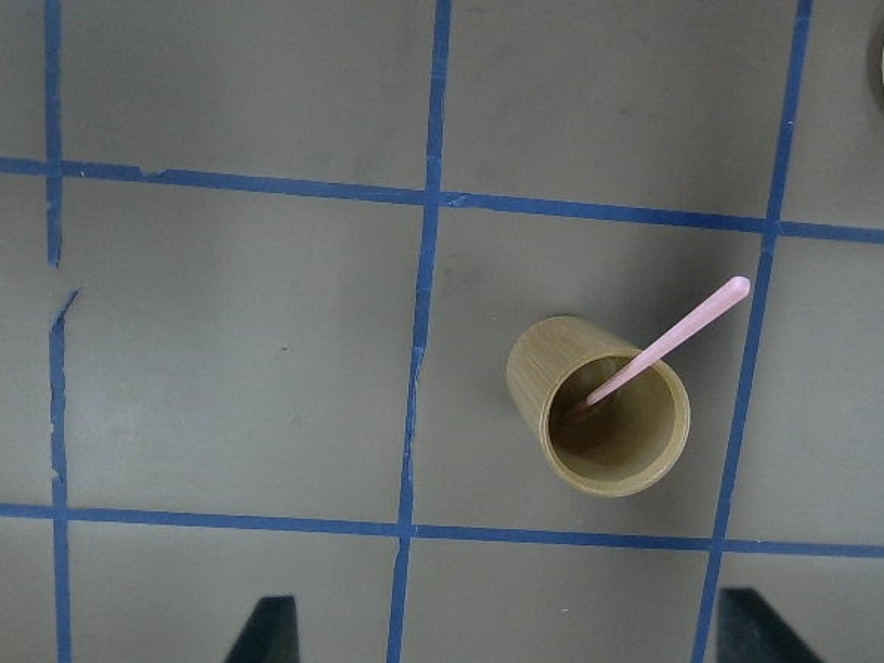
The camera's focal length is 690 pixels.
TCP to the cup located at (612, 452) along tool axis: 0.26 metres
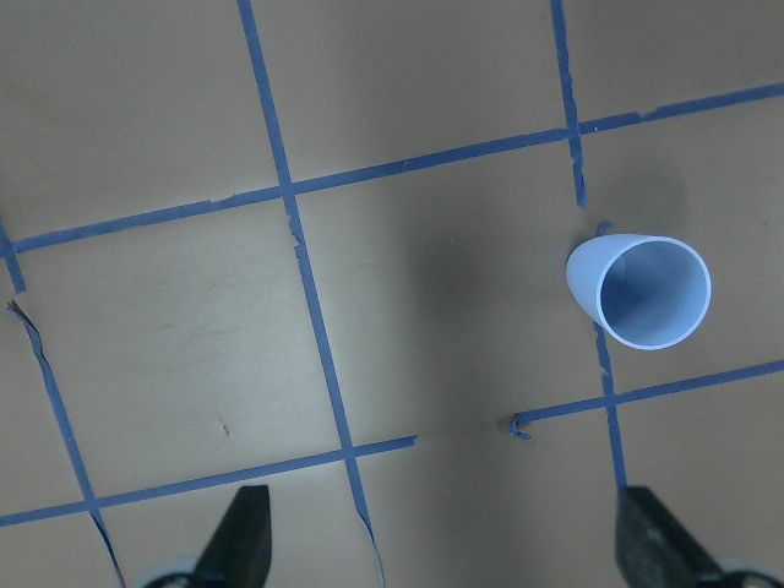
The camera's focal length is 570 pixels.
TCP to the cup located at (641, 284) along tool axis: 0.31 metres
